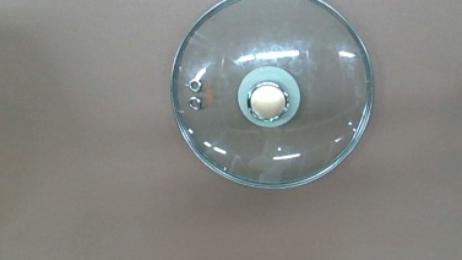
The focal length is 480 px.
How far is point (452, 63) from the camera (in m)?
0.546
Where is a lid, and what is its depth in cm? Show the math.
Location: (273, 75)
Edge pixels: (172, 88), (371, 88)
Size in pixels = 371 - 172 = 199 px
Real size: about 23.6 cm
Distance from the camera = focal length * real size / size in pixels = 480 * 23.6 / 199 = 56.9 cm
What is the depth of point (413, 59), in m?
0.547
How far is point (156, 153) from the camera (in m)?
0.593
